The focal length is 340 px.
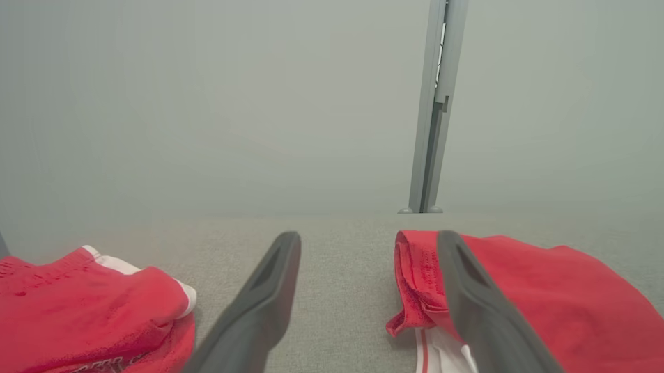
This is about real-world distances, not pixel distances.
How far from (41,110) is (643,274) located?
1023mm

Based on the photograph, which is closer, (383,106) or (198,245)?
(198,245)

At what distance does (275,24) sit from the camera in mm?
675

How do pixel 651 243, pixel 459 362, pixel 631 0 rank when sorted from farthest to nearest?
pixel 631 0 > pixel 651 243 > pixel 459 362

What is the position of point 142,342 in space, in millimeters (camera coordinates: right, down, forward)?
(-122, 102, 233)

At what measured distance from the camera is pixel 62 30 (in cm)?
67.1

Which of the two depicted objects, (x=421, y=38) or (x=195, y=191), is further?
(x=195, y=191)

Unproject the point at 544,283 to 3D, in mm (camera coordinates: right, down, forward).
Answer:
(167, 77, 251)

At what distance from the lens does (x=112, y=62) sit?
2.281ft

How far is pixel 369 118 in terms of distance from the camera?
745 millimetres

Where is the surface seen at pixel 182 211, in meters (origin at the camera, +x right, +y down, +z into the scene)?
(-0.331, 0.059, 0.812)

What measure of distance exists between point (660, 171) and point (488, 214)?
699 millimetres

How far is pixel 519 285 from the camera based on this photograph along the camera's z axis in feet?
0.831

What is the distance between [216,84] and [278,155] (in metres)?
0.184

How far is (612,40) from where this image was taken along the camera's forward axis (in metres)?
0.681

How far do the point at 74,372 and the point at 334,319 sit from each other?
0.561 feet

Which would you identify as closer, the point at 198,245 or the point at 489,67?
the point at 198,245

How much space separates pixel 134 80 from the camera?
70.8 centimetres

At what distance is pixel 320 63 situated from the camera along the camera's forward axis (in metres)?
0.702

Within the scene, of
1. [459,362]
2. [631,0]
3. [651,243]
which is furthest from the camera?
[631,0]

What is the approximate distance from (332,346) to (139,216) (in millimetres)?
706

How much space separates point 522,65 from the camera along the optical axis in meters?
0.707

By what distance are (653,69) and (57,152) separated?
131.9 cm
